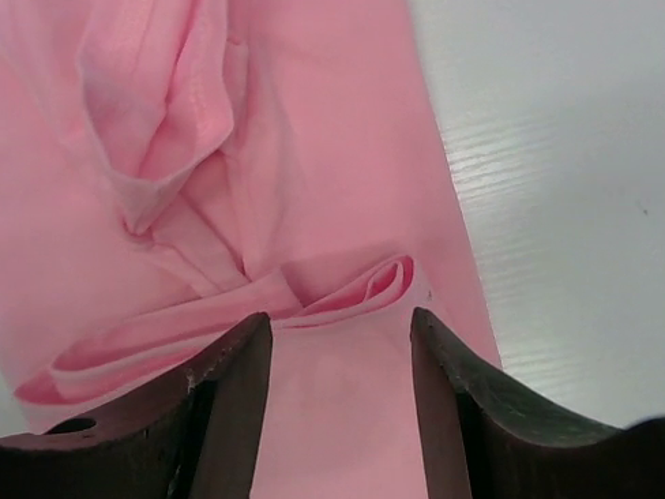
What's the depth of the spot at pixel column 545, row 401 in this frame?
Options: 3.9cm | 8.5cm
Answer: 8.5cm
Distance of the pink t-shirt at pixel column 316, row 98 from the lens?
Options: 24.0cm | 37.1cm
Answer: 24.0cm
Tell me the distance between the camera and the spot at pixel column 259, row 23.
Options: 23.9cm | 60.4cm | 38.0cm
Answer: 23.9cm
